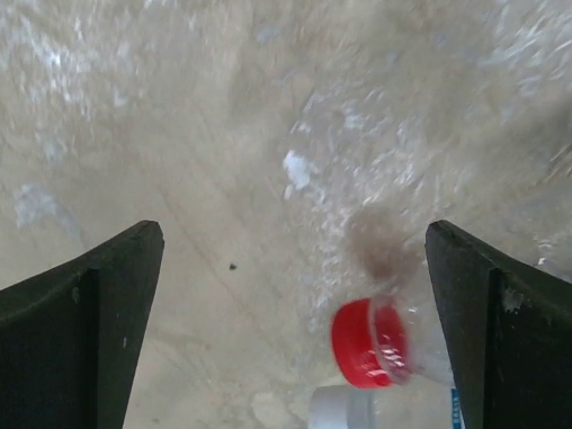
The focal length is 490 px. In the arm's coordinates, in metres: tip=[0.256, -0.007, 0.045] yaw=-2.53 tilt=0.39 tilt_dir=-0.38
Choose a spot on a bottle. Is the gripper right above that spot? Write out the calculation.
Bottle: at (400, 414)
Where the gripper would land: (315, 171)
Gap right in the picture ~ 0.047 m
Gap up in the picture ~ -0.151 m
Picture right, in the arm's axes = (cos(yaw), sin(yaw)) = (cos(-2.53), sin(-2.53)) = (-0.819, -0.574)
Picture up, in the arm's axes = (-sin(yaw), cos(yaw)) = (0.574, -0.819)
Move = gap right * picture right + gap up * picture up = 0.047 * (-0.819, -0.574) + (-0.151) * (0.574, -0.819) = (-0.125, 0.097) m
Goal = tip + move = (0.256, -0.007) + (-0.125, 0.097) = (0.131, 0.090) m
Distance to move = sqrt((-0.125)**2 + 0.097**2) = 0.158 m
Lined up (within 0.02 m)? 0.158 >= 0.02, so no
